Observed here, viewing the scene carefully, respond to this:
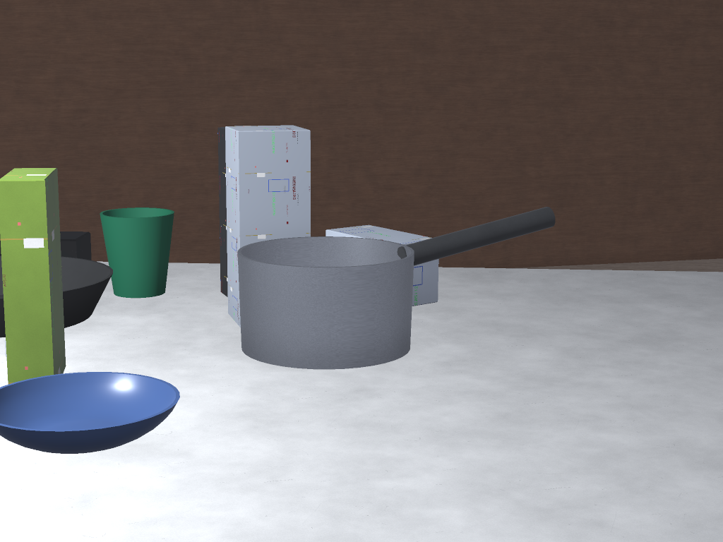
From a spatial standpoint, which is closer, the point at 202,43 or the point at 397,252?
the point at 397,252

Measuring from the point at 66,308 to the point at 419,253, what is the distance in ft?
1.193

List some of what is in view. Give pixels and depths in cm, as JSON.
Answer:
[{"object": "bowl", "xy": [83, 410], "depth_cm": 93.1}, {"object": "cup", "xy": [138, 249], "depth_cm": 135.0}]

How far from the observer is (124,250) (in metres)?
1.351

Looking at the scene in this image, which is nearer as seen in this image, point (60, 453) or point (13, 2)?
point (60, 453)

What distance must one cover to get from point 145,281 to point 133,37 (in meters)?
3.275

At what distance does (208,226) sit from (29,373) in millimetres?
3703

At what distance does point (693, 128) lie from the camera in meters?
5.129

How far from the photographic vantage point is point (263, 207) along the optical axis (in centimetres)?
120.8

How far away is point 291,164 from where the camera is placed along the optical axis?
120.8 cm

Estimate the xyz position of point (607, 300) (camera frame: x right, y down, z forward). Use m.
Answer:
(0.285, 0.034, 1.373)

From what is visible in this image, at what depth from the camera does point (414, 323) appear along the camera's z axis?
125.4cm

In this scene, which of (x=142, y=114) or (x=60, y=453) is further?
(x=142, y=114)

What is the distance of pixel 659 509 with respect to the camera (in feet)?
2.491

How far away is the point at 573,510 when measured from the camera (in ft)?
2.485

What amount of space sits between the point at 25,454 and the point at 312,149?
390.9 centimetres

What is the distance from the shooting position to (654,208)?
5.153 m

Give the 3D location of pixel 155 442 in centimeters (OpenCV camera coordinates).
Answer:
(-15.3, 12.7, 88.1)
